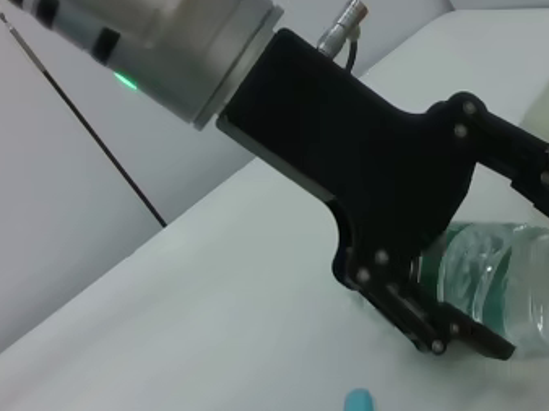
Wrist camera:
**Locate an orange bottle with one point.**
No orange bottle visible

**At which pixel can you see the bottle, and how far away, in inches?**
x=538, y=299, 16.6 inches

